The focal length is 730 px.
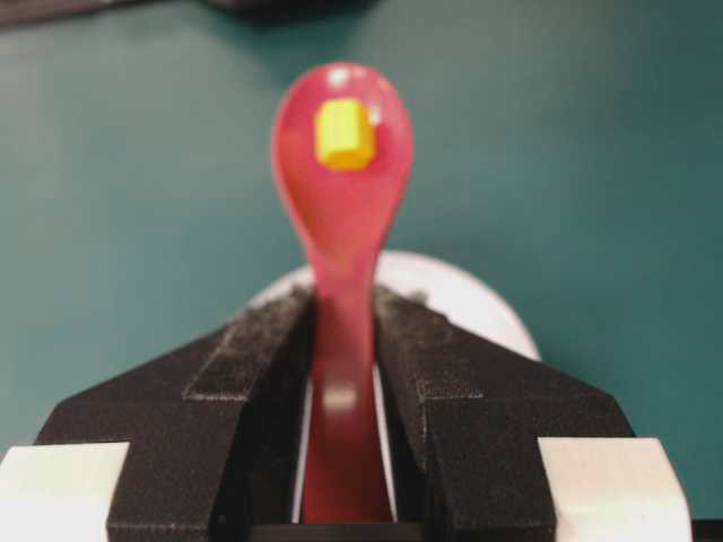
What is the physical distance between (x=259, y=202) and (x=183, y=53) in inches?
7.06

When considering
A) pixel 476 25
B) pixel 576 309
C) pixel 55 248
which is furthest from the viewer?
pixel 476 25

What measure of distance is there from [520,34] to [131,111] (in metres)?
0.300

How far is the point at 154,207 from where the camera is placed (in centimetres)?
49.8

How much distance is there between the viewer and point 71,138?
1.793 feet

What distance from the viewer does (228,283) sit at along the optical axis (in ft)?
1.492

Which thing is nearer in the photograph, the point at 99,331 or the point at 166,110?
the point at 99,331

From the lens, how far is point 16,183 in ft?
1.728

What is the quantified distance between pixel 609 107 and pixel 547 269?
5.65 inches

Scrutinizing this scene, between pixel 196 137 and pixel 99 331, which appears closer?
pixel 99 331

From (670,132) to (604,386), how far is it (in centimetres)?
19.5

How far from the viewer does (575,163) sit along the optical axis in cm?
47.7

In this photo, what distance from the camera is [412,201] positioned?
47.5 cm

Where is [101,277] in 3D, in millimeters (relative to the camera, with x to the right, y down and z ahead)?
(-163, -3, 469)

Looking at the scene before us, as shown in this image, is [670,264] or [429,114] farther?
[429,114]

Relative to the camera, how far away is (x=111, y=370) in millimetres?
429

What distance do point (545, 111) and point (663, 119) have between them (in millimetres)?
77

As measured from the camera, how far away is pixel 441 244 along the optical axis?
17.86 inches

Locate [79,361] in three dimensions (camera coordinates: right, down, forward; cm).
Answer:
(-16.4, 4.8, 43.5)

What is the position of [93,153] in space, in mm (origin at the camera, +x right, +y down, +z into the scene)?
(-192, -94, 535)

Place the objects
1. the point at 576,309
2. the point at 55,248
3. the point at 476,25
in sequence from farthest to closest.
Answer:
the point at 476,25 > the point at 55,248 > the point at 576,309

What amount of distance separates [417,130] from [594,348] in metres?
0.199

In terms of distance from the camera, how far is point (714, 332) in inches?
15.67
